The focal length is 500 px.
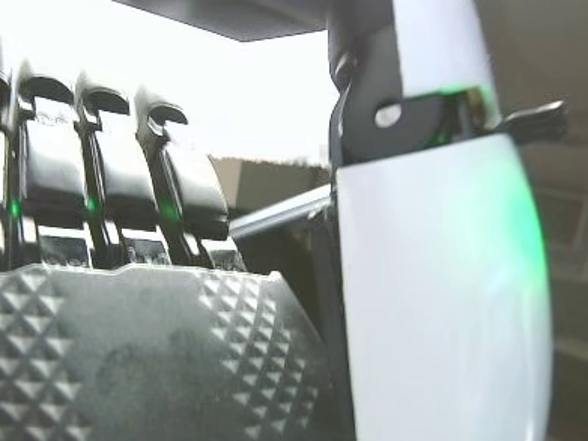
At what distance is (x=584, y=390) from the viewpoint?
2251 millimetres

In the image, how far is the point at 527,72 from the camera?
6.960 feet

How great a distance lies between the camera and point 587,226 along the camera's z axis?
207.6 centimetres

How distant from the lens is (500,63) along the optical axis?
2168 mm

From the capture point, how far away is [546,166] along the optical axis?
2.11 meters

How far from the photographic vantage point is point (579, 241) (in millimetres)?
2091
